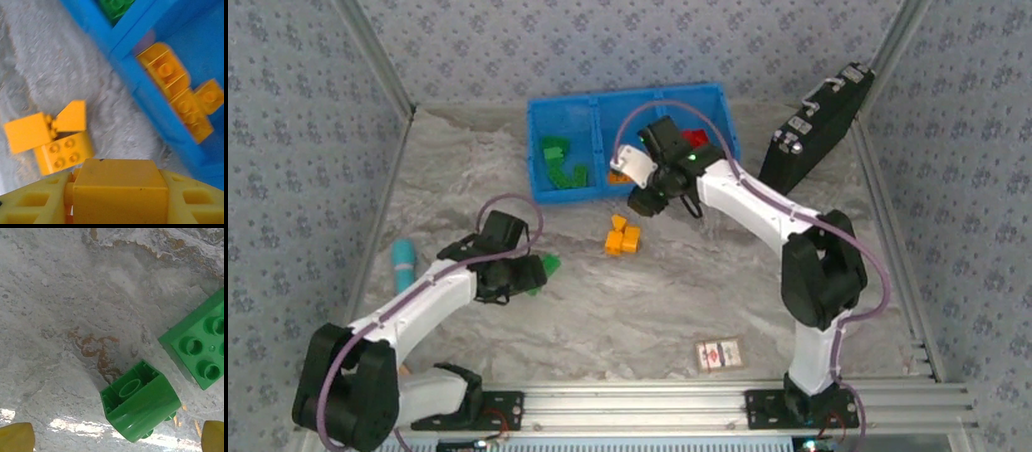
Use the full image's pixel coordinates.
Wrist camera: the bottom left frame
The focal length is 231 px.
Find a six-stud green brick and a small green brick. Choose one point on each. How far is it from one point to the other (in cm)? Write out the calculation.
Six-stud green brick: at (217, 336), depth ≈ 11.4 cm
Small green brick: at (140, 406), depth ≈ 10.1 cm
Gap across the image ≈ 5.1 cm
Depth gap = 11.4 − 10.1 = 1.3 cm
Straight-line distance = √(gap across the image² + depth gap²) = √(5.1² + 1.3²) = 5.3 cm
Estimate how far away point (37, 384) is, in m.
0.12
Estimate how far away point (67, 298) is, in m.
0.12
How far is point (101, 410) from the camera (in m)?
0.13
